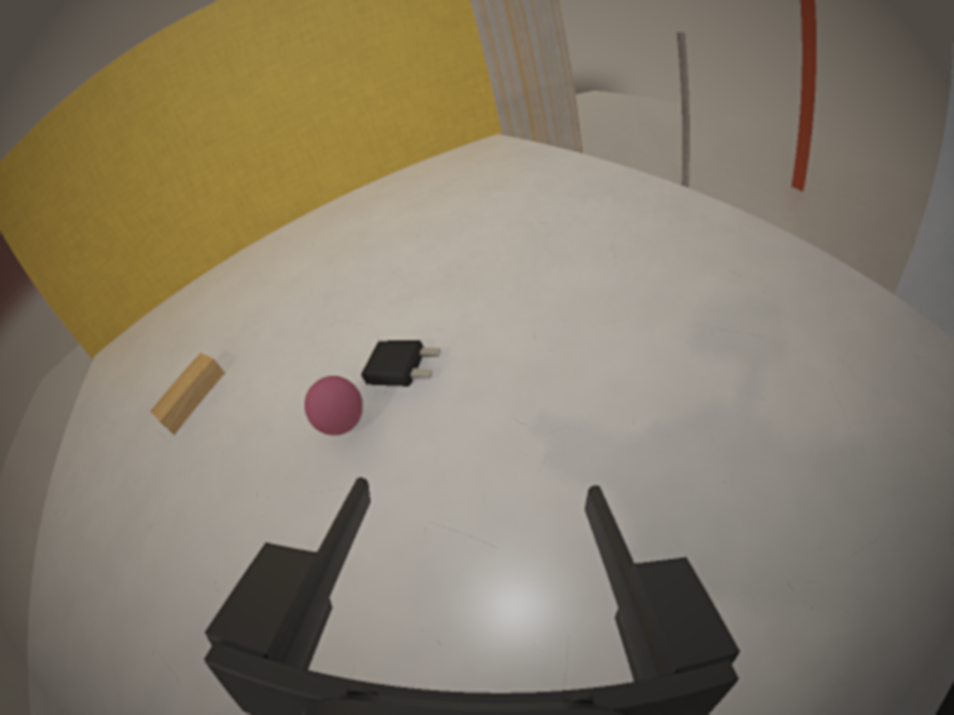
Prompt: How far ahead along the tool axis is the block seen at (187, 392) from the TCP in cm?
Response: The block seen at (187, 392) is 18.9 cm ahead.

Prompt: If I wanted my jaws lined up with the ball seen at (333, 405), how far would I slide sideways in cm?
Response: Probably 9.7 cm to the left.

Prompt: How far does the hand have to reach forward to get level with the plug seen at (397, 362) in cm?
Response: Roughly 16.8 cm.

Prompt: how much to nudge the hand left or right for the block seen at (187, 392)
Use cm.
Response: Something like 29.8 cm to the left.

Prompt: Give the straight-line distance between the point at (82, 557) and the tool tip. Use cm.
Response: I estimate 44.4 cm.

